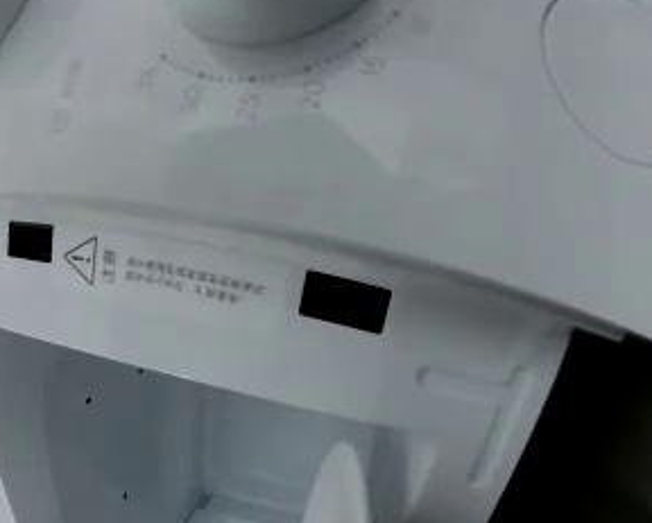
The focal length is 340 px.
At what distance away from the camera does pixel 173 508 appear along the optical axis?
1.013ft

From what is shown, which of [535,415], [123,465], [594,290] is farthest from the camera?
[123,465]

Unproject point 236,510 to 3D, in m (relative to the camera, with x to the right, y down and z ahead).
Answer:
(-0.124, 0.303, 0.345)

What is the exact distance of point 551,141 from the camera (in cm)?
5.0

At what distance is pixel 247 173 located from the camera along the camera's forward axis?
5.8 centimetres

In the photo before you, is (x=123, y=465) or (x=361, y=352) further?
(x=123, y=465)

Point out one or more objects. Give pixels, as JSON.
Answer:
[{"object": "control panel", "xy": [313, 100]}]

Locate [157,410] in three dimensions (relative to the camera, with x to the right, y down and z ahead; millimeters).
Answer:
(-170, 135, 295)

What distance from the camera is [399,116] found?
0.05 m

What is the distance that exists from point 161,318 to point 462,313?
0.08 m

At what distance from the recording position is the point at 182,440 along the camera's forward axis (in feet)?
1.11

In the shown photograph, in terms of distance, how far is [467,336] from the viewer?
0.267 feet

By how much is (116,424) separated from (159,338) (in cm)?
21.9

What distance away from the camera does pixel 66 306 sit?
0.311 feet

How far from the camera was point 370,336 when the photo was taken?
8.4 cm

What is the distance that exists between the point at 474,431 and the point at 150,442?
0.33m

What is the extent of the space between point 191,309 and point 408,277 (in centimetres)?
5.7

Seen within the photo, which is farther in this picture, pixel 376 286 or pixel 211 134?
pixel 376 286
